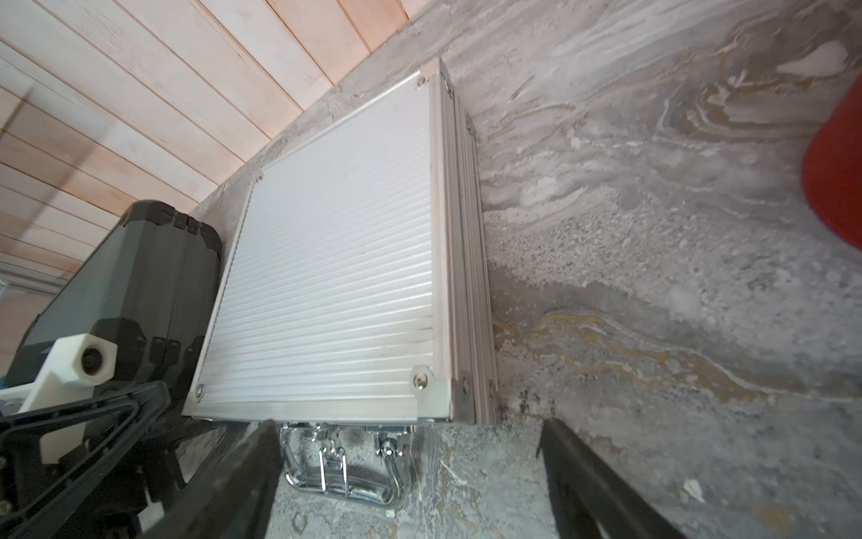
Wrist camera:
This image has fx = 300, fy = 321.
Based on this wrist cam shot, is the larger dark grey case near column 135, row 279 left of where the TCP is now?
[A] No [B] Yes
B
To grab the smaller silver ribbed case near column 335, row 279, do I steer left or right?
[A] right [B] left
B
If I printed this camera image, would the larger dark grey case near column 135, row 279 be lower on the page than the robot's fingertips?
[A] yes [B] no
B
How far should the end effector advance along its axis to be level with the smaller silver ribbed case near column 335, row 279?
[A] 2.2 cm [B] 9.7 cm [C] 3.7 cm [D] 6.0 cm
B
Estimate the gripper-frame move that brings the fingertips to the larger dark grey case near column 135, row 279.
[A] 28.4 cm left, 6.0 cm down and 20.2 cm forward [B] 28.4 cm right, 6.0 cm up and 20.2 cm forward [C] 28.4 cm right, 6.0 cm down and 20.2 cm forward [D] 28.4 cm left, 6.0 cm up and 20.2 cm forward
A
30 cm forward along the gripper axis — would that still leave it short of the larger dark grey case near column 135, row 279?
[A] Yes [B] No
B
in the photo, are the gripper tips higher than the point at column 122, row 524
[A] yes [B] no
A
